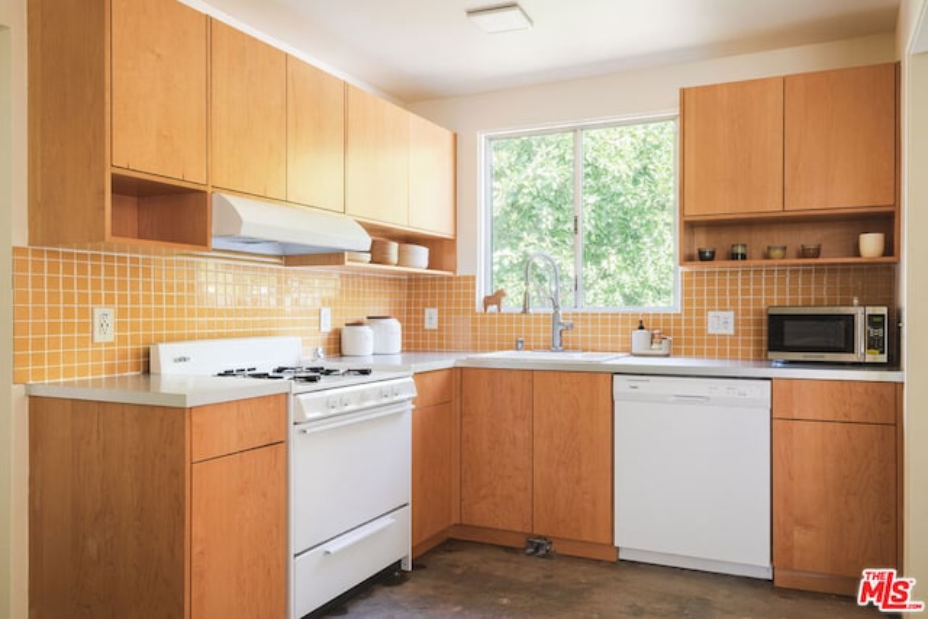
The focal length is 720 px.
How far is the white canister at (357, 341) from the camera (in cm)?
370.5
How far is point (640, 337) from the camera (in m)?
3.69
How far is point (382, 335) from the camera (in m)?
3.89
